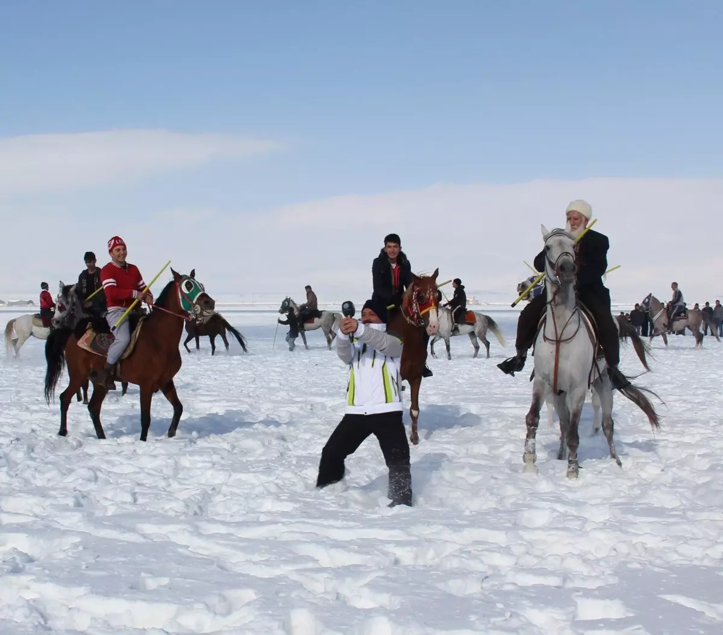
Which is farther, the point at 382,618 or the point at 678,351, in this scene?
the point at 678,351

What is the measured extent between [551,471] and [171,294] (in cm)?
469

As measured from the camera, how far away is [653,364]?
65.2ft

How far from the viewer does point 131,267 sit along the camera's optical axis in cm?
897

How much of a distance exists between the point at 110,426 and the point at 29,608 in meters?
6.48

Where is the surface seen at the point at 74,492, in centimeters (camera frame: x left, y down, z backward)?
(229, 139, -596)

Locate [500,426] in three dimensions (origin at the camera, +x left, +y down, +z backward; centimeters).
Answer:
(-181, 141, -970)

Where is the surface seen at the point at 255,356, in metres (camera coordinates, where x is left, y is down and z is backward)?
(3.31, 1.24, -23.44)

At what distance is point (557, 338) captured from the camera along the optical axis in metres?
6.85

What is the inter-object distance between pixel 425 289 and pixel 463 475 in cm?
245

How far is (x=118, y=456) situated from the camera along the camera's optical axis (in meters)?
7.36

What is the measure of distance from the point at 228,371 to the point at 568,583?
1457cm

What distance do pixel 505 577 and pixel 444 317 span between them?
59.6ft

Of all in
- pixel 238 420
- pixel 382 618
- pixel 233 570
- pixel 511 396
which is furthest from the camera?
pixel 511 396

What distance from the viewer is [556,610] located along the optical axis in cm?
367

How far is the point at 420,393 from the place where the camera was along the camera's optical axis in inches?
535

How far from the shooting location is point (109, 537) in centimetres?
488

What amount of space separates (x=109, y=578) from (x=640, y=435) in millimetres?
6846

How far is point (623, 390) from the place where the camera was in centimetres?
788

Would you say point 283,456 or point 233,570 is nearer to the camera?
point 233,570

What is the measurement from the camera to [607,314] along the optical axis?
7.18 m

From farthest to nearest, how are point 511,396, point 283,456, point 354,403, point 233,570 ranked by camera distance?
point 511,396, point 283,456, point 354,403, point 233,570

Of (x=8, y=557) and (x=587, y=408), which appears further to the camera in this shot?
(x=587, y=408)
